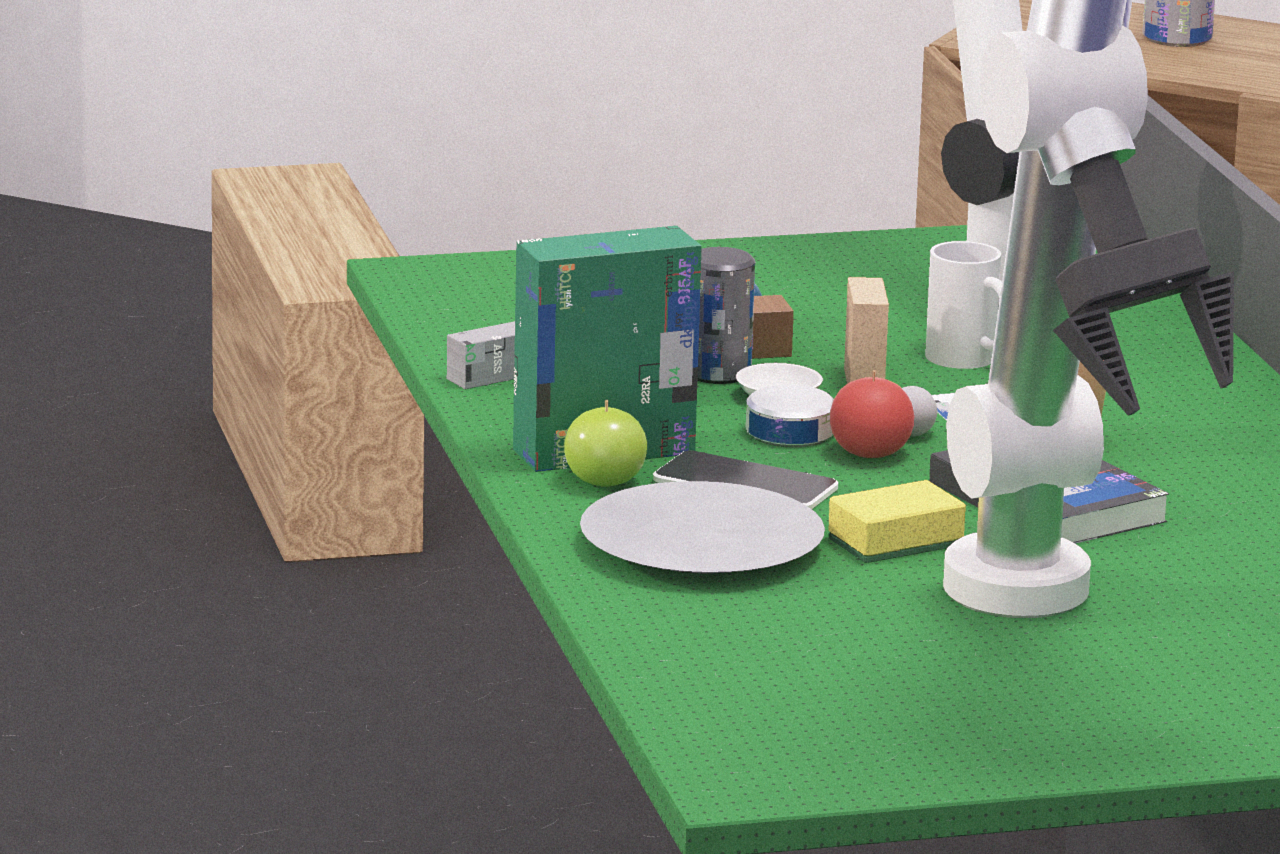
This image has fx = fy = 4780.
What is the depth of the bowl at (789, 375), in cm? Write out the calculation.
True span: about 7.8 cm
Edges: (738, 380), (818, 373)
Apparent span = sqrt((818 - 738)^2 + (380 - 373)^2) = 80 px
Distance from the camera = focal length * true span / apparent span = 4780 * 7.8 / 80 = 466.1 cm
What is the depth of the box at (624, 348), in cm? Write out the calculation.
True span: about 17.0 cm
Edges: (515, 346), (697, 350)
Apparent span = sqrt((697 - 515)^2 + (350 - 346)^2) = 182 px
Distance from the camera = focal length * true span / apparent span = 4780 * 17.0 / 182 = 446.5 cm
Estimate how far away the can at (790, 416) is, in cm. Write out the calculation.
True span: about 7.9 cm
Edges: (746, 416), (829, 416)
Apparent span = 829 - 746 = 83 px
Distance from the camera = focal length * true span / apparent span = 4780 * 7.9 / 83 = 455.0 cm
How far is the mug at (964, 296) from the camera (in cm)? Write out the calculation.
True span: about 12.9 cm
Edges: (961, 368), (967, 242)
Apparent span = sqrt((967 - 961)^2 + (368 - 242)^2) = 126 px
Distance from the camera = focal length * true span / apparent span = 4780 * 12.9 / 126 = 489.4 cm
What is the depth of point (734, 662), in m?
4.03
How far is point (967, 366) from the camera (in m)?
4.73
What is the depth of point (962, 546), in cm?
419.3
